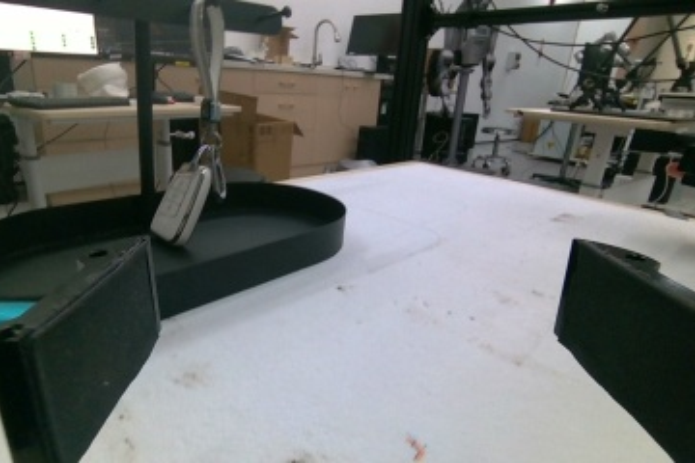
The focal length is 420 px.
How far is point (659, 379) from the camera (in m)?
0.067
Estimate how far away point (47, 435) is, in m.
0.054
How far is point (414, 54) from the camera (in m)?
1.230
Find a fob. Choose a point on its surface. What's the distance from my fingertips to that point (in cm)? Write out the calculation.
Where the fingertips would meet: pixel (350, 259), depth ≈ 11.4 cm
Fob: pixel (182, 201), depth ≈ 33.5 cm
Forward = object depth - fingertip depth = 33.5 - 11.4 = 22.1 cm
Right of the fingertips ≈ -11.5 cm
Down from the fingertips ≈ -3.1 cm
Straight-line distance = √(forward² + right² + down²) = √(22.1² + (-11.5)² + (-3.1)²) = 25.1 cm
